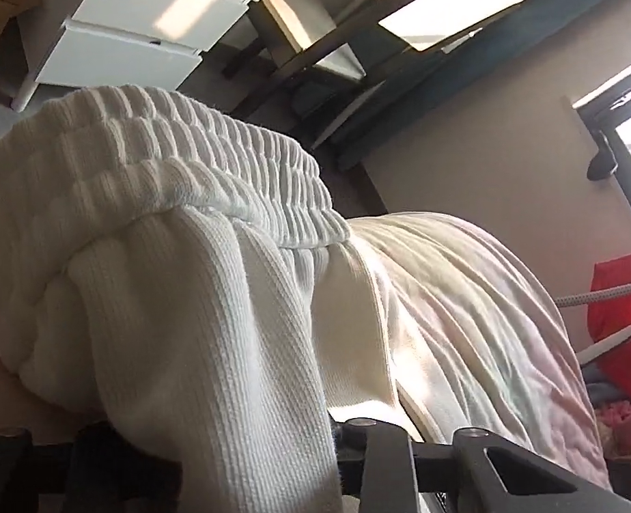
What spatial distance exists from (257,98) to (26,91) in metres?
0.557

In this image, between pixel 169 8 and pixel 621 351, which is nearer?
pixel 169 8

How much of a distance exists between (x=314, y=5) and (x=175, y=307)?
1.476m

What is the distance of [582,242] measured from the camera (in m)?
1.498

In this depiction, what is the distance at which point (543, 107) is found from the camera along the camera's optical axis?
5.071 ft

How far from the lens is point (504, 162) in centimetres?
162.8

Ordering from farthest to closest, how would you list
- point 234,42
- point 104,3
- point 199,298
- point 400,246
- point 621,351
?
point 234,42 > point 621,351 > point 104,3 > point 400,246 > point 199,298

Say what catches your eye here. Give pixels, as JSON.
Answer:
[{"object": "elastic waistband", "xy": [157, 158]}, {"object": "chair", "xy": [375, 28]}]

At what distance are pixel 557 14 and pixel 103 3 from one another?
4.578 ft

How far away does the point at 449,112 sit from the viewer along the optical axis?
1.716 m

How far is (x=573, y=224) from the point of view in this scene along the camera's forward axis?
59.49 inches

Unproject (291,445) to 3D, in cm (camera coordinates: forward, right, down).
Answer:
(8.5, -0.4, 3.3)

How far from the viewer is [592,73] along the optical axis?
145.2 centimetres

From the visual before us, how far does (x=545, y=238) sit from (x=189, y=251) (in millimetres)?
1672

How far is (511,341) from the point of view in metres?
0.457

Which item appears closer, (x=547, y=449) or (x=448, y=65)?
(x=547, y=449)

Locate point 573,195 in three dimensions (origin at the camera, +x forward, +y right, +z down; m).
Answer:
(1.506, 0.853, -0.204)

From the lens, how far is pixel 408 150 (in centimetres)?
181.8
